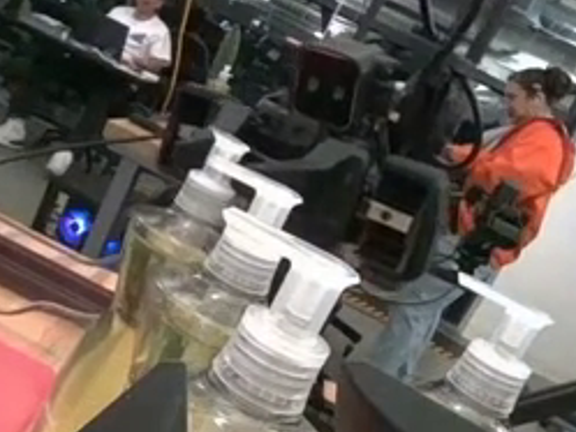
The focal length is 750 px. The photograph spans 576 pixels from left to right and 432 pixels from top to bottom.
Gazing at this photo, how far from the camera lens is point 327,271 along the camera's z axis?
0.21 meters

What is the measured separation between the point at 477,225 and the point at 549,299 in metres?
2.24

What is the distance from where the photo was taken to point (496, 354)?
306 millimetres

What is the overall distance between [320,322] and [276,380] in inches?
0.87

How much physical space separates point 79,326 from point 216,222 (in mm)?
423

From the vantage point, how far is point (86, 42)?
424.2 cm

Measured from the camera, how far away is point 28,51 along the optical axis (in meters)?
4.36

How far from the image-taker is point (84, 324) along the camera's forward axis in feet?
2.29

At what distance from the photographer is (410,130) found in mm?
448

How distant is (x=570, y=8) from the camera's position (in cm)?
412.0

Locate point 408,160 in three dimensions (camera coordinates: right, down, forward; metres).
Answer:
(0.066, -0.030, 0.436)

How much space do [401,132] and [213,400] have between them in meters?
0.28

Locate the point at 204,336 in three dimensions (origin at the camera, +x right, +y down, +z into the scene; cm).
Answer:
(-3.3, 4.7, 28.8)

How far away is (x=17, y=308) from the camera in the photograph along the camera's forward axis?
2.184 feet

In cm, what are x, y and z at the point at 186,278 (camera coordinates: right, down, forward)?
(-4.3, 2.6, 30.6)

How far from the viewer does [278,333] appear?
20.3cm
